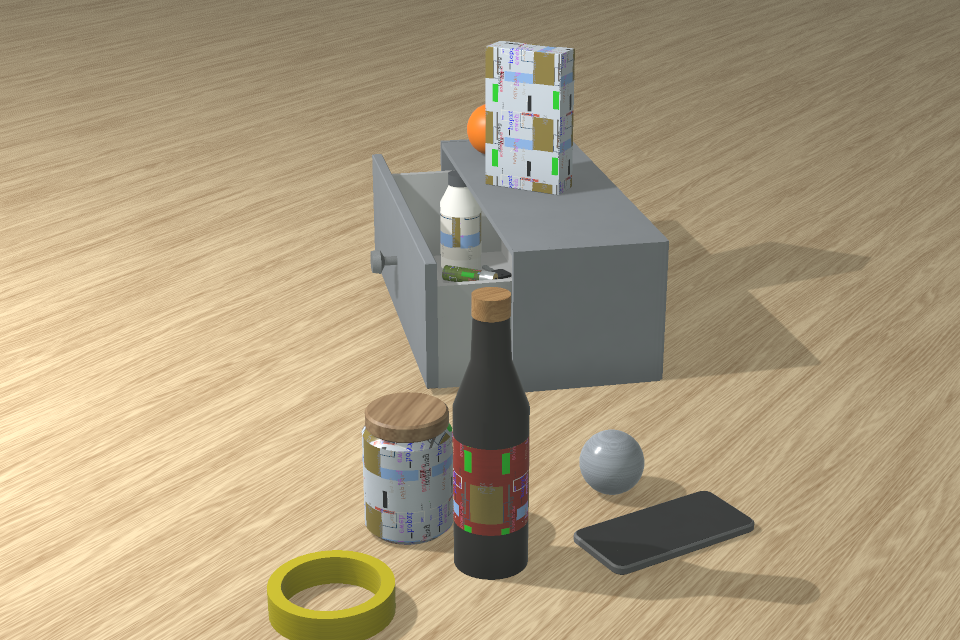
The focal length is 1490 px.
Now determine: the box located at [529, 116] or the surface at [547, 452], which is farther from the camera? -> The box located at [529, 116].
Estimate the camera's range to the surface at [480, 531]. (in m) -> Roughly 1.17 m.
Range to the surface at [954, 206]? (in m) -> Roughly 2.08 m.
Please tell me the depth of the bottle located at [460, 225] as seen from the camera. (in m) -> Roughly 1.78 m.
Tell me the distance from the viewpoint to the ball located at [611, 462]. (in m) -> Roughly 1.28 m.
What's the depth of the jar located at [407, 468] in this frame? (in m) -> Roughly 1.20 m.
